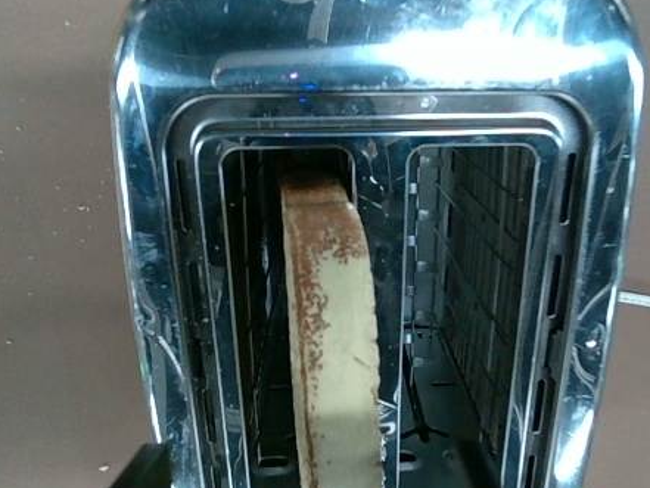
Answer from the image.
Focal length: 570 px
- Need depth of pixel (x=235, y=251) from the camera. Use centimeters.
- It's about 17.5 cm away.
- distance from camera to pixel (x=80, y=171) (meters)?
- Depth: 0.341 m.
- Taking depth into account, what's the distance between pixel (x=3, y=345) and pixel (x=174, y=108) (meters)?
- Around 0.303 m, point to point.
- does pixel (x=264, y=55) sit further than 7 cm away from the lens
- yes
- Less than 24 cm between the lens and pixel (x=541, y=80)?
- yes
